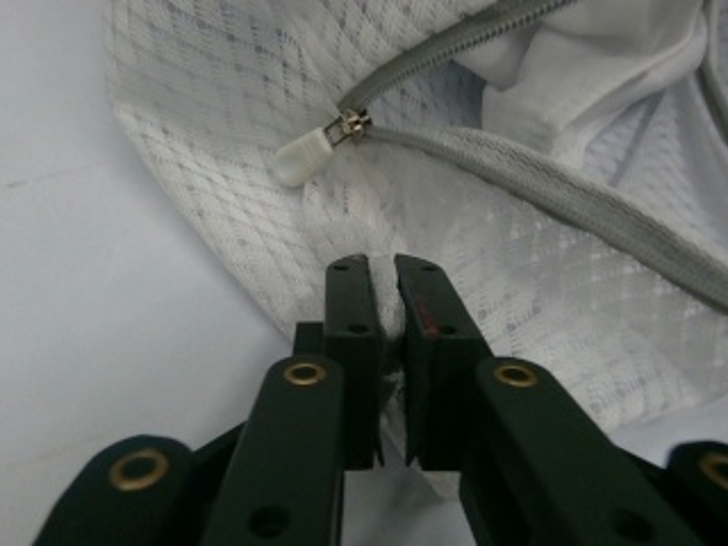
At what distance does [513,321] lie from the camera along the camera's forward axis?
11.8cm

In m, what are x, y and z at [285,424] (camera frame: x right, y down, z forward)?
(-0.010, 0.019, 0.060)

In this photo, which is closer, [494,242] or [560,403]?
[560,403]

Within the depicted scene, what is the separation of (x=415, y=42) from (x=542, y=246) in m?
0.059

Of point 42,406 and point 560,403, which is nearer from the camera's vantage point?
point 560,403

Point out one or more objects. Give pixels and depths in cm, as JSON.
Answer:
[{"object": "grey zip", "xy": [581, 199], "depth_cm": 11.6}]

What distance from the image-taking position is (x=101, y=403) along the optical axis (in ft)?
0.326

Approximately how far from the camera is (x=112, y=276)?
0.114m

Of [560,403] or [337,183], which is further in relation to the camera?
[337,183]

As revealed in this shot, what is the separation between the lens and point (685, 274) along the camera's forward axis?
116 mm

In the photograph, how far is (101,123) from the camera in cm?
13.8

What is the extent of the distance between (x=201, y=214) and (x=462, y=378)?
67 mm

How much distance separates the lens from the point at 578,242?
12.2 cm

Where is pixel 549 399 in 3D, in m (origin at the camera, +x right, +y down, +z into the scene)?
(0.025, 0.017, 0.067)

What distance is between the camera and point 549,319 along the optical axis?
0.395 ft

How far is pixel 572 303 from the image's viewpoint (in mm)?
123

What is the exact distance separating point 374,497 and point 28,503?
65mm

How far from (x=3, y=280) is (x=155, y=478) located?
8.6cm
